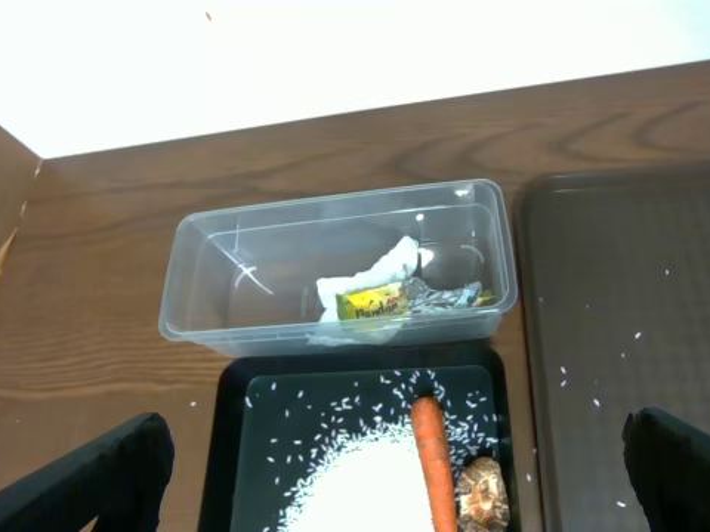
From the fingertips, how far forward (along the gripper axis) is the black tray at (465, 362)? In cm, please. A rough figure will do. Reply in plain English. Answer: The approach-axis offset between the TCP and the black tray at (465, 362) is 31 centimetres.
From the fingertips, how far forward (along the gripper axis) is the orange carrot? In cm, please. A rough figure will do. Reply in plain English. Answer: The approach-axis offset between the TCP and the orange carrot is 26 centimetres.
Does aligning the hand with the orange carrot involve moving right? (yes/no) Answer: yes
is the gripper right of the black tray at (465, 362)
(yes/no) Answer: no
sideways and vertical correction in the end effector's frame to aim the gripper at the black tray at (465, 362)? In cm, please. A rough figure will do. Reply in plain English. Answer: The sideways and vertical offset from the gripper's axis to the black tray at (465, 362) is 6 centimetres right and 22 centimetres down.
